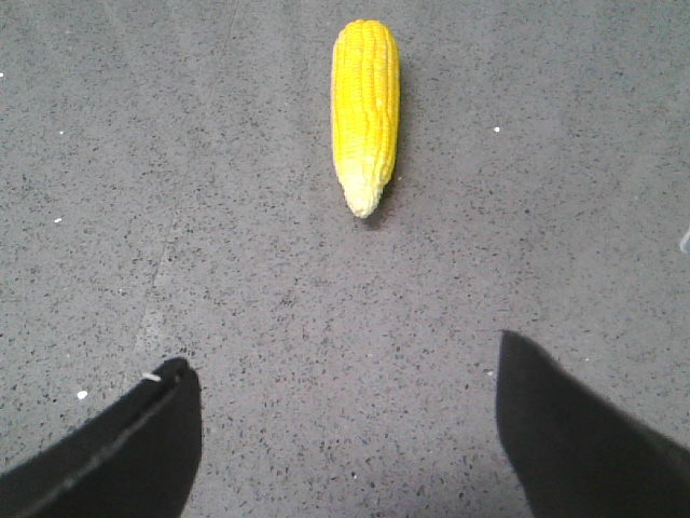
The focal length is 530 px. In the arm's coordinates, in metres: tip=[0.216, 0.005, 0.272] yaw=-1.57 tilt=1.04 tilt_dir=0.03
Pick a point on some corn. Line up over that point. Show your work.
Corn: pixel (364, 78)
Spot straight below the gripper: below the picture
Gap right in the picture ≈ 0.006 m
Gap up in the picture ≈ 0.276 m
Picture right, in the arm's axes = (cos(yaw), sin(yaw)) = (cos(-1.57), sin(-1.57)) = (0.001, -1.000)
Picture up, in the arm's axes = (-sin(yaw), cos(yaw)) = (1.000, 0.001)
Move = gap right * picture right + gap up * picture up = 0.006 * (0.001, -1.000) + 0.276 * (1.000, 0.001) = (0.276, -0.006) m
New position = tip + move = (0.216, 0.005) + (0.276, -0.006) = (0.492, -0.001) m
Length of the move = sqrt(0.276^2 + (-0.006)^2) = 0.276 m
Lined up already (within 0.02 m)? 0.276 >= 0.02, so no
